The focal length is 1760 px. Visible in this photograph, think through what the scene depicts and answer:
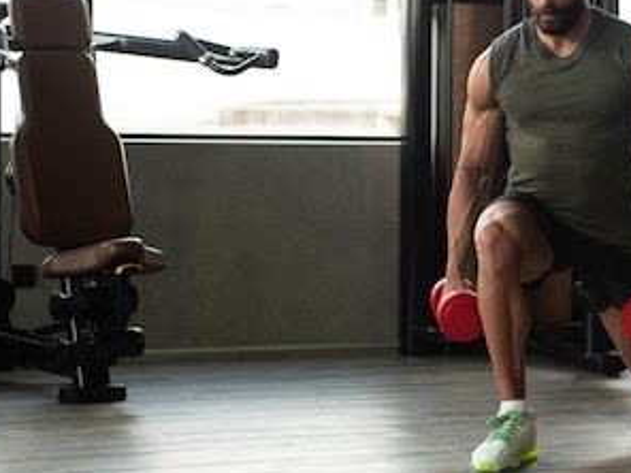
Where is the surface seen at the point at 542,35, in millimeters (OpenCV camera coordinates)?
(517, -460, 3992)

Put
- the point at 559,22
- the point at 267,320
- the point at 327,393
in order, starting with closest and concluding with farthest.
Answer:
the point at 559,22
the point at 327,393
the point at 267,320

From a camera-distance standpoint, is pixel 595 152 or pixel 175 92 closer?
pixel 595 152

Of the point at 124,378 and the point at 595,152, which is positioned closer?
the point at 595,152

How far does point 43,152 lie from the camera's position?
492 cm

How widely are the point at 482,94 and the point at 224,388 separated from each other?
1.44 meters

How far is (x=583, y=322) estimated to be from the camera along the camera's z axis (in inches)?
215

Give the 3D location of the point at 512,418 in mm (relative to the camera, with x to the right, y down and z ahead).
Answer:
(432, 400, 3852)

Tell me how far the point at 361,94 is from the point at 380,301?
735 millimetres

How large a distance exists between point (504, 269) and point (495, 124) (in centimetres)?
35

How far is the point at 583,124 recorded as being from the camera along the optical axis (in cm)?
396

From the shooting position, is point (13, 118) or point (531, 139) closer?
point (531, 139)

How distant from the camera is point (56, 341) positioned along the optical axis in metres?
4.92

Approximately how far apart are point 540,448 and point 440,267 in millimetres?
1683

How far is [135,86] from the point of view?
591 cm

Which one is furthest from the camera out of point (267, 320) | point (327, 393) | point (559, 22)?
point (267, 320)

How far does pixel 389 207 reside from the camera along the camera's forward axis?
6020mm

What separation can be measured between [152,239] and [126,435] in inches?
60.3

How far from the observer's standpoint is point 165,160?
18.8ft

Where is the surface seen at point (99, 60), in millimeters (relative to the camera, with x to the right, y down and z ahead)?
(-715, -583, 5896)

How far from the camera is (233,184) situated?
582 cm

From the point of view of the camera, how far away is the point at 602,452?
4041 mm

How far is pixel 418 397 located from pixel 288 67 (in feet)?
5.25
